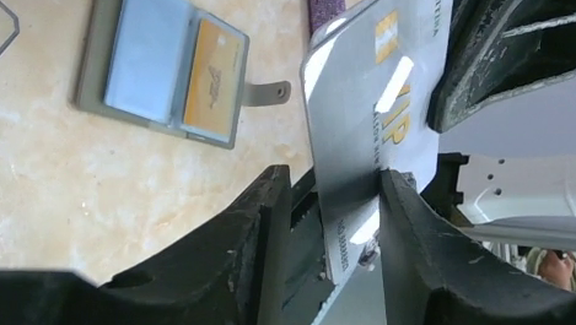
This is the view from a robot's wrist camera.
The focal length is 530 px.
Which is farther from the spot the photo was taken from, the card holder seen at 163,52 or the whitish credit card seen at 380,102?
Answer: the card holder
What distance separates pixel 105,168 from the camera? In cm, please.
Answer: 36.4 cm
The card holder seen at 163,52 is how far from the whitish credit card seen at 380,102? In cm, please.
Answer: 28.9 cm
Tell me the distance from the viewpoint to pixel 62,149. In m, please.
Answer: 0.336 m
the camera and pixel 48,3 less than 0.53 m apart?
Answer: yes
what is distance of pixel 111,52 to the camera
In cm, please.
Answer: 35.4 cm
